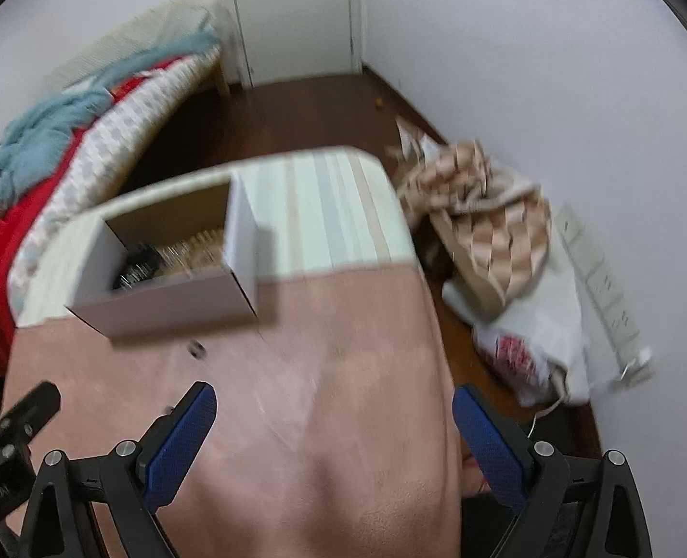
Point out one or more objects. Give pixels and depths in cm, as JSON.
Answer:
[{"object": "box", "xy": [167, 307], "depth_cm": 21.5}]

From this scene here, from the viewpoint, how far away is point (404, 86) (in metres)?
1.350

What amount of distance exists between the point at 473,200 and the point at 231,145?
3.803 ft

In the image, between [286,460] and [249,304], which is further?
[249,304]

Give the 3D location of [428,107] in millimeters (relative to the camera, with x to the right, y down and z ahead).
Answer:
(394, -798, 1165)

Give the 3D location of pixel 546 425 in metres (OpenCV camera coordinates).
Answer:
(0.479, 0.329, 0.509)

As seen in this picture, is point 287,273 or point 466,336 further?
point 466,336

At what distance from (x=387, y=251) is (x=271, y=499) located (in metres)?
0.240

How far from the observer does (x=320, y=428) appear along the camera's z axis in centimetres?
19.6

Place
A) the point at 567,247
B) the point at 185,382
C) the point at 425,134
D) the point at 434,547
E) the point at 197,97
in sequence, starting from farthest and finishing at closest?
the point at 197,97 > the point at 425,134 > the point at 567,247 > the point at 185,382 > the point at 434,547

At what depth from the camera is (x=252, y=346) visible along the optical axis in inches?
9.19

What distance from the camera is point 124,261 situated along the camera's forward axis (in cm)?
26.2

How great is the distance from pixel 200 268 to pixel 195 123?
175.0 centimetres

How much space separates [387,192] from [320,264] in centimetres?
12.6

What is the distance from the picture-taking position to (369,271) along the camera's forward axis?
0.902 ft

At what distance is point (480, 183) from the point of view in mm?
612

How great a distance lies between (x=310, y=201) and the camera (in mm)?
331

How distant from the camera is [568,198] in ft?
1.752
